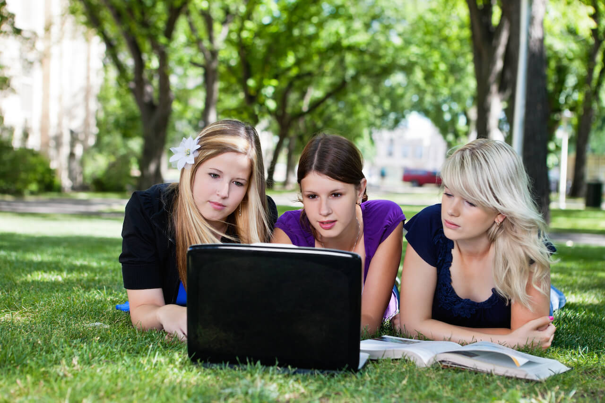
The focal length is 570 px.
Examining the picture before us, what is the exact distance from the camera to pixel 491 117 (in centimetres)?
1205

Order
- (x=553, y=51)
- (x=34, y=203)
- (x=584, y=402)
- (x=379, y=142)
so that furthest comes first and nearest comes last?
(x=379, y=142) > (x=553, y=51) > (x=34, y=203) > (x=584, y=402)

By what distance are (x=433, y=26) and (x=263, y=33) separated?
7.08 m

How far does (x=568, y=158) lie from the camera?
48312mm

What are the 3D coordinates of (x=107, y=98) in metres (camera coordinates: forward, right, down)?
(34.16, -11.69, -6.13)

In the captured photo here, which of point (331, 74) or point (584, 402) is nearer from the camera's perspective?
point (584, 402)

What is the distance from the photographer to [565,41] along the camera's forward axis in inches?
888

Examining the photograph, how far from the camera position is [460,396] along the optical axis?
2.27 meters

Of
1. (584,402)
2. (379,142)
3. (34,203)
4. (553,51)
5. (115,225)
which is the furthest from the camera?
(379,142)

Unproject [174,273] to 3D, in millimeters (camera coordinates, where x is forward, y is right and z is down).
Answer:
(3424, -769, 431)

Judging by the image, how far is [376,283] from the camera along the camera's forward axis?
338cm

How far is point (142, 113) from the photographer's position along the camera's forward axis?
16.2 metres

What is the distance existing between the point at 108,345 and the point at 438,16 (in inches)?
842

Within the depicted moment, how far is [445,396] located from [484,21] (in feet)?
36.3

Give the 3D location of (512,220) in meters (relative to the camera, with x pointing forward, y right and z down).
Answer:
(3.05, 1.12, 0.10)

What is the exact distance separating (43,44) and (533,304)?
88.0 ft

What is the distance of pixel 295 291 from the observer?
2322mm

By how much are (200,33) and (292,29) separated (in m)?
4.31

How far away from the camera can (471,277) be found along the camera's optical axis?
10.7 ft

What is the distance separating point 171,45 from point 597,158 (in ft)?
120

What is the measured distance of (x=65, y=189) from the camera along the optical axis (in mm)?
26609

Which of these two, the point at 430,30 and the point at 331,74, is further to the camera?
the point at 331,74
